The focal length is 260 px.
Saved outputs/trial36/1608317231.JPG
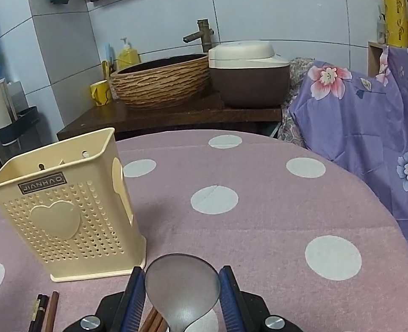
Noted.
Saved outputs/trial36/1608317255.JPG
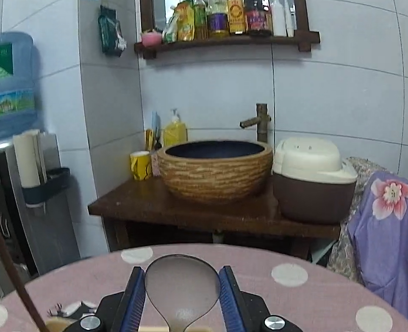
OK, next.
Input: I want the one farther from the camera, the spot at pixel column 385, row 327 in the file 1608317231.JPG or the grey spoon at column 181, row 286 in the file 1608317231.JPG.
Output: spot at pixel column 385, row 327 in the file 1608317231.JPG
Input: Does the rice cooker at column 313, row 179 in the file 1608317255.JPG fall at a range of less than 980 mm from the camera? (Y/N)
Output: Y
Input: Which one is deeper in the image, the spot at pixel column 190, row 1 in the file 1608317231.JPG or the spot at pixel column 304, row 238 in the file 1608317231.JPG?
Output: spot at pixel column 190, row 1 in the file 1608317231.JPG
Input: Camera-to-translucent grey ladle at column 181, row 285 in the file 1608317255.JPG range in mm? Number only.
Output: 110
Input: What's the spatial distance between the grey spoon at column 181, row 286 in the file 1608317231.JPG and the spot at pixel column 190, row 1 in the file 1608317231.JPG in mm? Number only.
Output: 1207
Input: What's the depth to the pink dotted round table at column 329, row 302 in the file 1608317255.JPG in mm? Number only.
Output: 363
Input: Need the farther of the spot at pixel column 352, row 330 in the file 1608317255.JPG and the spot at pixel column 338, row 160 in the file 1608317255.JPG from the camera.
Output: spot at pixel column 338, row 160 in the file 1608317255.JPG
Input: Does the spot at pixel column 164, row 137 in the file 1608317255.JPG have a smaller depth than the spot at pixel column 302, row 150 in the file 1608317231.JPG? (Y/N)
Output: N
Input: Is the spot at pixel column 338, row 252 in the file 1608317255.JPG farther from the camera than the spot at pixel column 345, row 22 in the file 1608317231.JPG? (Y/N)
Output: N
